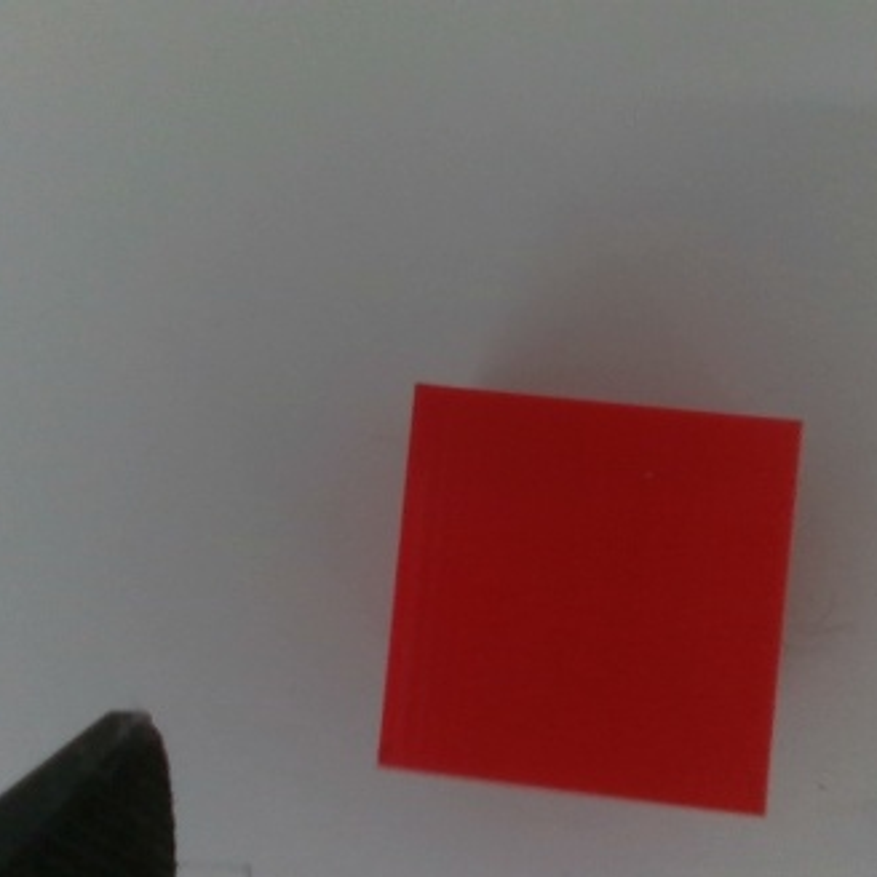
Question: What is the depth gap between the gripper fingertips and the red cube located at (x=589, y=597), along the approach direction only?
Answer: 0.040 meters along the approach axis.

